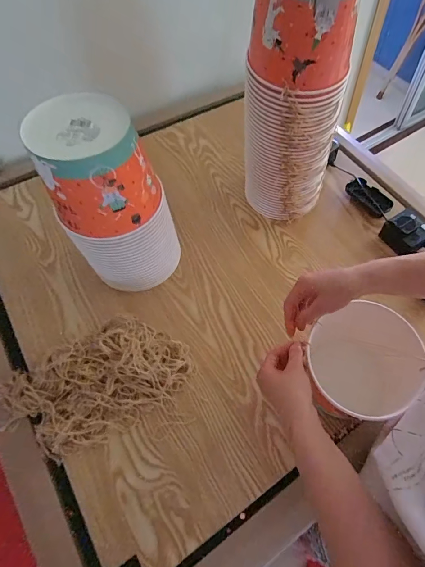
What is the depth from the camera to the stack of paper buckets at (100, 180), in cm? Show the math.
Opposite edges: (59, 95), (152, 288)
Real size across the view ≈ 34.2 cm
Size in pixels = √((152 − 59)² + (288 − 95)²) = 214 px
Focal length ≈ 340 px
Depth = focal length × real size / size in pixels = 340 × 34.2 / 214 = 54.3 cm
